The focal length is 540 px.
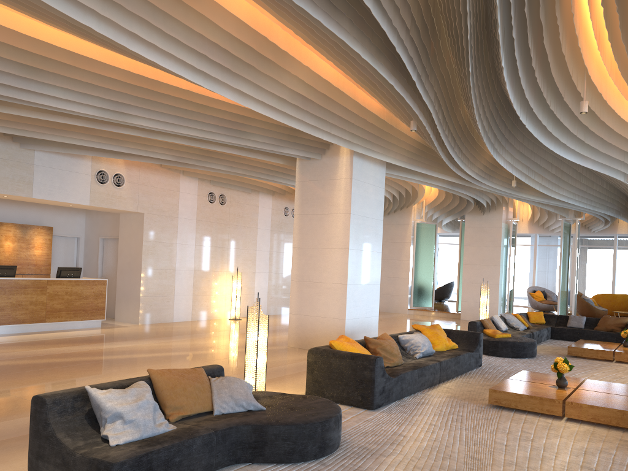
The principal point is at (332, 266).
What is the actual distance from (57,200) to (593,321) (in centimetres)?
1267

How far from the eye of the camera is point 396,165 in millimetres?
11024

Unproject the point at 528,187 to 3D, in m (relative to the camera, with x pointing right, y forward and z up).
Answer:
(4.77, 13.28, 1.93)

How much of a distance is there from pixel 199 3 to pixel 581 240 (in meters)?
22.0

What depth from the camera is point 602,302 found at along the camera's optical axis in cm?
2004

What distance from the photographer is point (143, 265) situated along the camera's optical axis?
12.7 m

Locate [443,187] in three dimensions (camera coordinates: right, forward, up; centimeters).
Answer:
(264, 1293, 188)

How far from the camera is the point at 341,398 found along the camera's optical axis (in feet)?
19.6

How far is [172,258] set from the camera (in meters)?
13.4

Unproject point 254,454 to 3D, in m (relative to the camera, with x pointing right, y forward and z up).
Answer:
(-0.58, 4.05, -1.40)

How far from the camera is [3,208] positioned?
12497 millimetres

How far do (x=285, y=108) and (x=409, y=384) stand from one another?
394 centimetres

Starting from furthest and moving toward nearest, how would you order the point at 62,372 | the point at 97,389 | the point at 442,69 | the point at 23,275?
the point at 23,275, the point at 62,372, the point at 442,69, the point at 97,389

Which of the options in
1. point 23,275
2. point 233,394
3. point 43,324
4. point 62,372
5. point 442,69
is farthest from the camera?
point 23,275

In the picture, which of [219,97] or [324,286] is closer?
[219,97]

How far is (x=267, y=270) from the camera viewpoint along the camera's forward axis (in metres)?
16.5

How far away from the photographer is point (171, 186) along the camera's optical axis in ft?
43.6

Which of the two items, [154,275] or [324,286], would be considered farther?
[154,275]

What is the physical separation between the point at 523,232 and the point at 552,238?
4.22ft

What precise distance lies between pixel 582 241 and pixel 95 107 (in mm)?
21211

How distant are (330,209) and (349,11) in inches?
209

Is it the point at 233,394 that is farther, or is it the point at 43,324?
the point at 43,324

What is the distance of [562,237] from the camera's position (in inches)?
668
